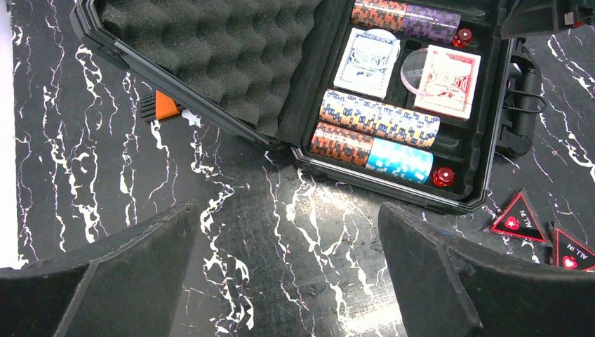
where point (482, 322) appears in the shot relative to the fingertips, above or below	below
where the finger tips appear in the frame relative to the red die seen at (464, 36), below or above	below
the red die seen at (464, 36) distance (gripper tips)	38 cm
